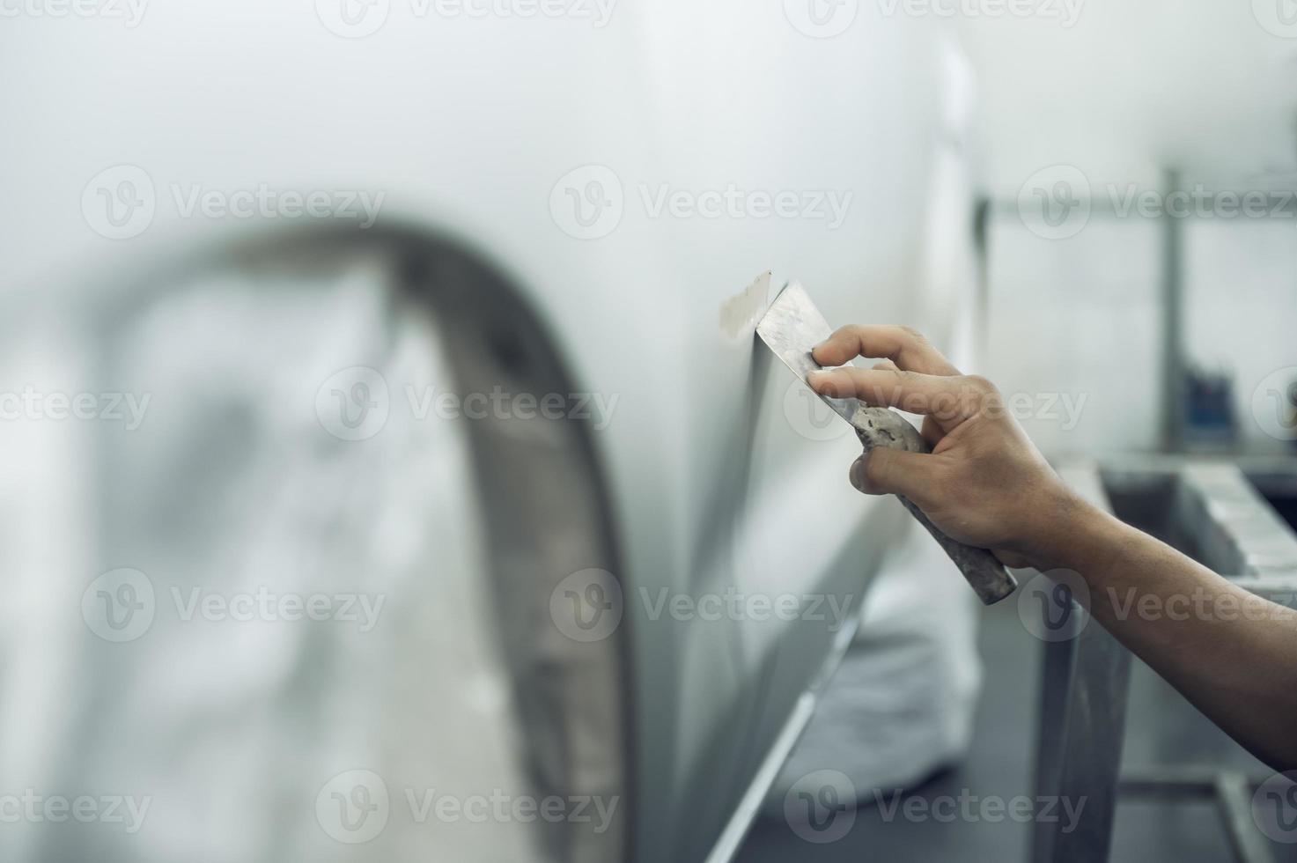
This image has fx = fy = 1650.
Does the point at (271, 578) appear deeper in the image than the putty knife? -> No.
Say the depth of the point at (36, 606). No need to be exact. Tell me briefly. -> 63 centimeters or so.
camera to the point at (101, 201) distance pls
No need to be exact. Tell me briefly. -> I'd say 61 centimeters.
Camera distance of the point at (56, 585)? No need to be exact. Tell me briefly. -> The point at (56, 585) sits about 63 centimeters away.
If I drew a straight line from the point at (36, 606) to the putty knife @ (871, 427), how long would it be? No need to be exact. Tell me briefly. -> Roughly 41 centimeters in a straight line.
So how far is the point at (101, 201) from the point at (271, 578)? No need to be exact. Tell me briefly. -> roughly 18 centimeters
